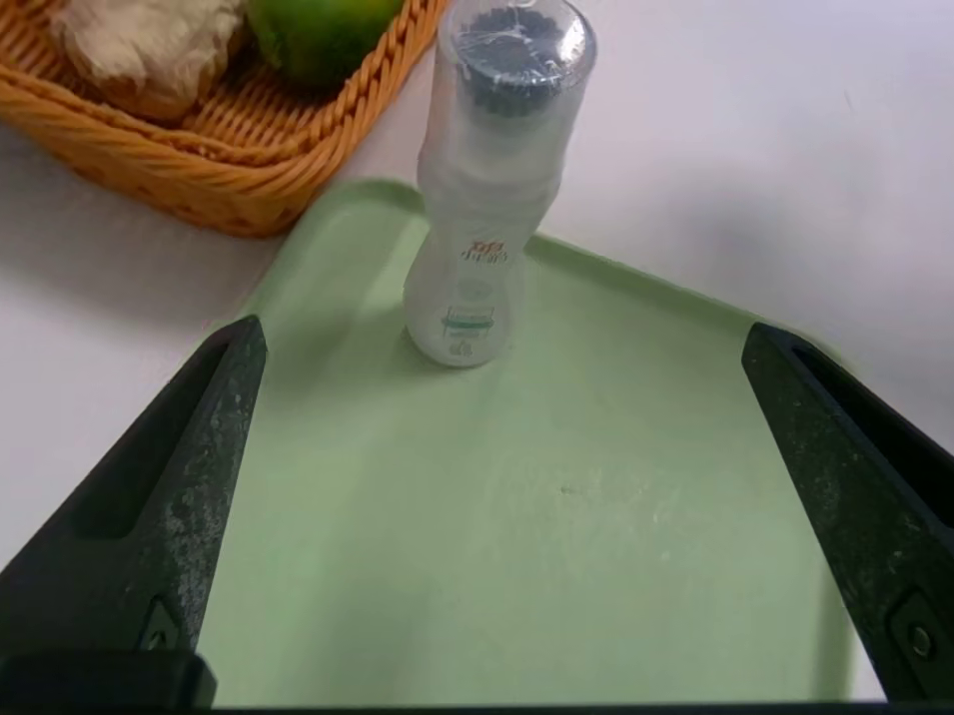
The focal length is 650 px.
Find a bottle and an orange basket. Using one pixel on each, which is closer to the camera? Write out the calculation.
Bottle: pixel (517, 43), depth ≈ 15.1 cm
Orange basket: pixel (233, 168), depth ≈ 20.8 cm
Compare the depths: 15.1 < 20.8
Closer: bottle
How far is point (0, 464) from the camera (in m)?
0.24
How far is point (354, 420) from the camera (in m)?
0.26
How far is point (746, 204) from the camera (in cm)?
34.0
